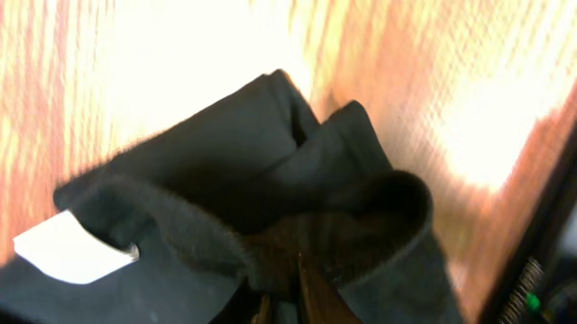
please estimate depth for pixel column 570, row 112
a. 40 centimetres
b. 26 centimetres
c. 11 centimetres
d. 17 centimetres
d
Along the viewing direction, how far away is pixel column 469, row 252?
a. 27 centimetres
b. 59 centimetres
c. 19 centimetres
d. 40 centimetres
c
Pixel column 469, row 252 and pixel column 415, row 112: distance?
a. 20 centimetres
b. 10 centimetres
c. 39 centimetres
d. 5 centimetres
b
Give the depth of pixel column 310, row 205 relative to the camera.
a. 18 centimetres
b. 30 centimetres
a
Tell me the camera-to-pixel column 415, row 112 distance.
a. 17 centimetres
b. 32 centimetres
a
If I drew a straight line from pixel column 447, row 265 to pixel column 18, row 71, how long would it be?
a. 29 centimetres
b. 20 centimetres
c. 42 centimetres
a
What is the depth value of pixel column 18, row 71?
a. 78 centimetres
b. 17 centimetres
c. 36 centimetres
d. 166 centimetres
b
